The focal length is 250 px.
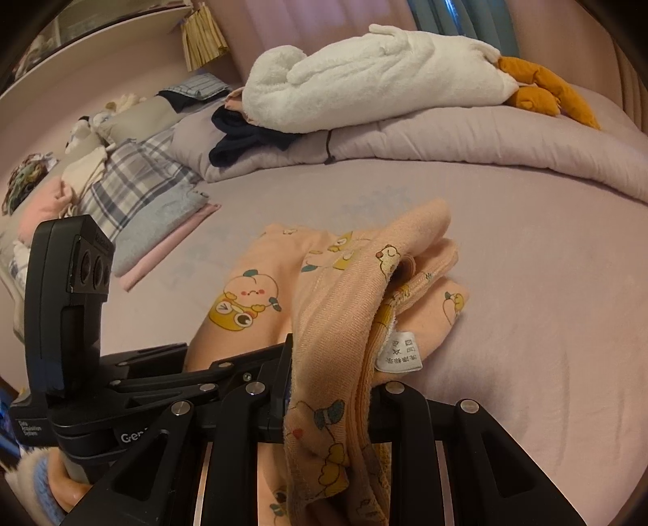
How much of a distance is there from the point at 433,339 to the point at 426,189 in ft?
0.716

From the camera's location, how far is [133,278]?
13.73 inches

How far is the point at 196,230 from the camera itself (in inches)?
16.01

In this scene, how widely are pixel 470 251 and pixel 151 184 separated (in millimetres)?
729

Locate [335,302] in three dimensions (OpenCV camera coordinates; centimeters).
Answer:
(0.5, 1.0, 8.3)

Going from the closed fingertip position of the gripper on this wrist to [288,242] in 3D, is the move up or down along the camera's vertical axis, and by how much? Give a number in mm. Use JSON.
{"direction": "up", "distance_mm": 60}

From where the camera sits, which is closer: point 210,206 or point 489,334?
point 489,334

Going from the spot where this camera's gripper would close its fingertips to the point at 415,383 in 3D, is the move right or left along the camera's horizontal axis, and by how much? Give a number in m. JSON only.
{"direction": "right", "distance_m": 0.055}

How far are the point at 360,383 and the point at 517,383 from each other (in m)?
0.107

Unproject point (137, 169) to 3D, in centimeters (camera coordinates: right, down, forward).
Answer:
(-52.4, -30.0, 52.2)

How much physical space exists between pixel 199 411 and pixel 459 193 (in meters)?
0.300

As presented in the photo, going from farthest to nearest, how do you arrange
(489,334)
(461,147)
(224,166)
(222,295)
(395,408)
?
(224,166)
(461,147)
(222,295)
(489,334)
(395,408)

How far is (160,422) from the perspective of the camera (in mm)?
55

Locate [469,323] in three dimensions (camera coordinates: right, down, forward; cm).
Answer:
(9.9, 3.3, 13.8)

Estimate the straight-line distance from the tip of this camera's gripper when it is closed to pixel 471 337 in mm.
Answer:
95

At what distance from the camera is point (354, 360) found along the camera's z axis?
7.2 centimetres

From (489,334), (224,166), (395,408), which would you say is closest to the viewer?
(395,408)

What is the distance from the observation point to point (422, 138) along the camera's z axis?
0.987 feet

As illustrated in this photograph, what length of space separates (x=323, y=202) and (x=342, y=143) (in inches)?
5.88

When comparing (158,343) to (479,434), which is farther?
(158,343)

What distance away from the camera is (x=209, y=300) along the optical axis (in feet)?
0.797

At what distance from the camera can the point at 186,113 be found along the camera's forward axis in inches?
30.43

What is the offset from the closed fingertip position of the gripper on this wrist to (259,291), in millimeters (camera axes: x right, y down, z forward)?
(-41, -24, 31)

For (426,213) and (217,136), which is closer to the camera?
(426,213)

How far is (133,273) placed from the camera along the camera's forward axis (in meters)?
0.350

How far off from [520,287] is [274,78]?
0.438 metres

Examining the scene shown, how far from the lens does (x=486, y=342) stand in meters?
0.124
